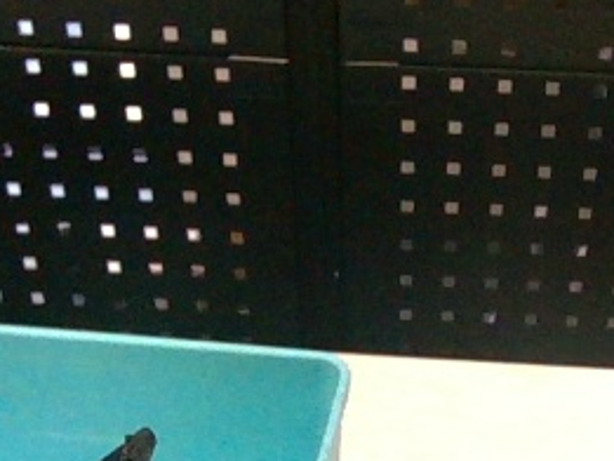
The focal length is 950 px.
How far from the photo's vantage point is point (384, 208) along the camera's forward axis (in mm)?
785

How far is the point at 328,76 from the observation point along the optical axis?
0.736 metres

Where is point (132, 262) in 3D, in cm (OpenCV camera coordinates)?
(-14.7, 2.9, 85.1)

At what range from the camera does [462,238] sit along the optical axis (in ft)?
2.590

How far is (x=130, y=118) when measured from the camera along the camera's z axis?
784 mm

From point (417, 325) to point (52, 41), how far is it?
37.6 cm

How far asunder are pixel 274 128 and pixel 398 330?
0.706ft

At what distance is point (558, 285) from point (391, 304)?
5.82 inches

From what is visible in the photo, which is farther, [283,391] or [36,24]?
[36,24]

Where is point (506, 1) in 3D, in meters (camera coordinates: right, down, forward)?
(0.147, -0.169, 0.687)

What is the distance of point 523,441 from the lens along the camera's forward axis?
464mm

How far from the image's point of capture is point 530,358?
0.833 m

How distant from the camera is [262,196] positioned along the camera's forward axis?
2.613ft

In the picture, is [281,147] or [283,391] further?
[281,147]

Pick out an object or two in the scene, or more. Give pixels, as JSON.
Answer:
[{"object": "box", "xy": [1, 424]}]

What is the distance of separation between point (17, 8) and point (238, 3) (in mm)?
168

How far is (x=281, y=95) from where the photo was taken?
75.1cm
